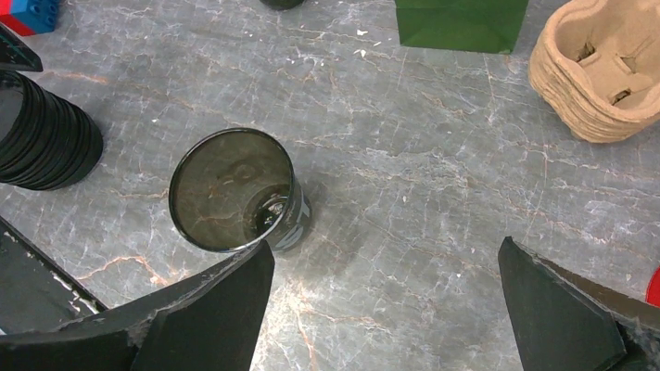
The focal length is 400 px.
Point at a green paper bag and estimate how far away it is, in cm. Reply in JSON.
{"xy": [461, 16], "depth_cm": 34.4}
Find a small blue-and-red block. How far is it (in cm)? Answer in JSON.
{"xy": [43, 6], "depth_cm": 44.2}
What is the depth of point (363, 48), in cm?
40.1
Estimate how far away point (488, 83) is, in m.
0.375
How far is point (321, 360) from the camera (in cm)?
32.2
